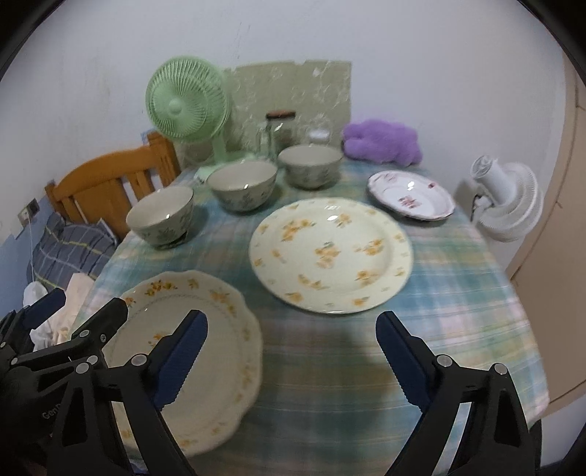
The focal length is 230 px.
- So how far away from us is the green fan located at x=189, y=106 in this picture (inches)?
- 13.7in
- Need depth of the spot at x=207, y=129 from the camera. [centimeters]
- 40.8cm
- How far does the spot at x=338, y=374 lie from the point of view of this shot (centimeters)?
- 19.0cm
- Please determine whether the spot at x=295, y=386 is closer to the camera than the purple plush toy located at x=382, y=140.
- Yes
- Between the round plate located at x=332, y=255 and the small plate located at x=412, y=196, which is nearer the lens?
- The round plate
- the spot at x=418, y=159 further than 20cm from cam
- Yes
